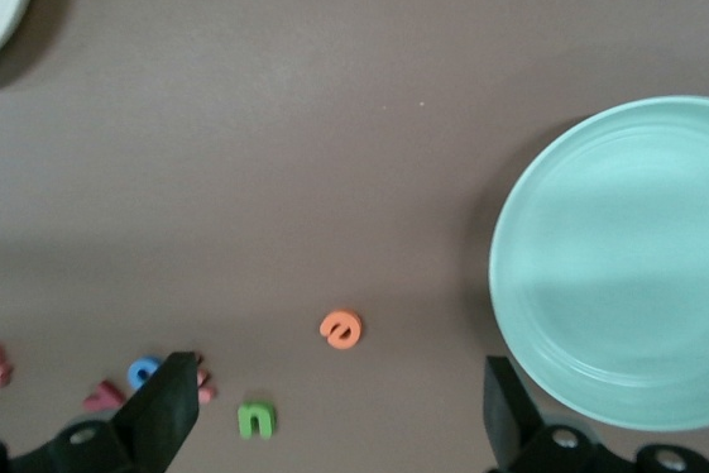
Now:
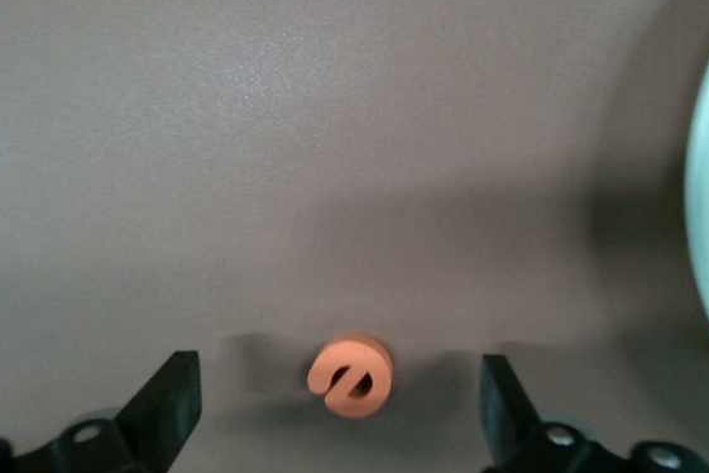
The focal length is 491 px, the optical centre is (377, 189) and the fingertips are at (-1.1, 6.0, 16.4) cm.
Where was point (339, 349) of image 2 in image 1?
[335, 315]
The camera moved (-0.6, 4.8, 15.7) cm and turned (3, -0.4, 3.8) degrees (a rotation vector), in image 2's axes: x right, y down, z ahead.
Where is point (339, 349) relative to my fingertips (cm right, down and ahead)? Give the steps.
In image 1: (335, 315)
Lens distortion: small
Without the rotation = (335, 315) rotated by (-3, 0.4, -3.8) degrees = (347, 345)
Shift in x = 347 - 339 = 8 px, too small to triangulate
Estimated depth ≈ 15.9 cm
Right of the camera = (x - centre x) * depth / focal length = (339 - 377) * 15.9 / 491 = -1.2 cm
Down from the camera = (y - centre y) * depth / focal length = (349 - 189) * 15.9 / 491 = 5.2 cm
Offset = (right, down, depth) - fingertips = (-1.2, 5.2, 15.9) - (-1.1, 6.0, 16.4) = (-0.1, -0.8, -0.5) cm
Is that point where the fingertips would close? yes
